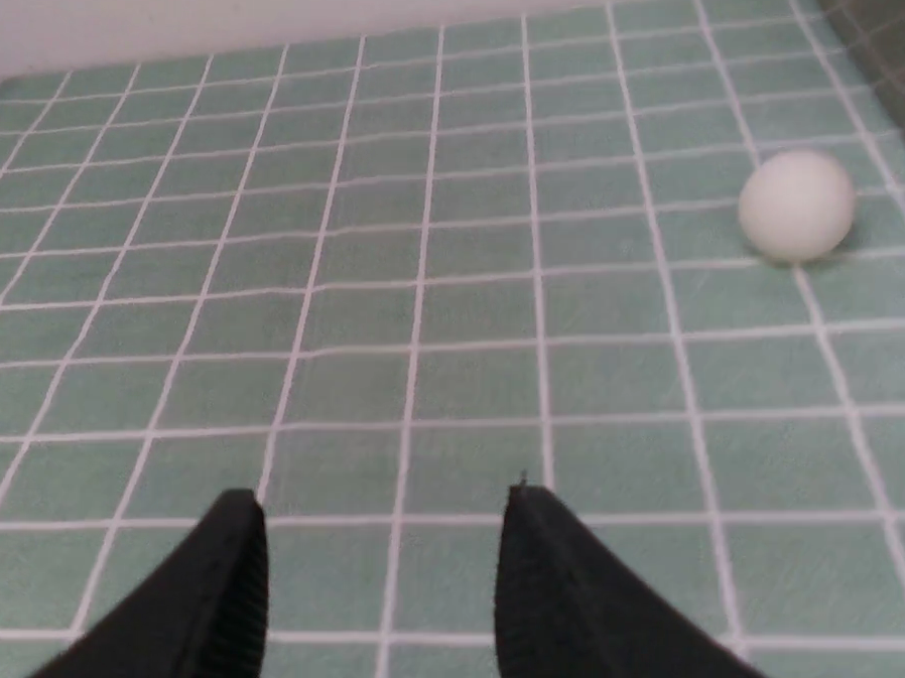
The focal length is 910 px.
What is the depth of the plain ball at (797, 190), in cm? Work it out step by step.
Real size ≈ 4.2 cm
Edges: (797, 150), (797, 262)
Apparent size = 262 - 150 = 112 px
Distance from the camera = focal length · real size / apparent size = 910 · 4.2 / 112 = 34.1 cm
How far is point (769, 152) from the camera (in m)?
0.410
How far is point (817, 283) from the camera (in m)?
0.345
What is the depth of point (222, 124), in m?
0.508
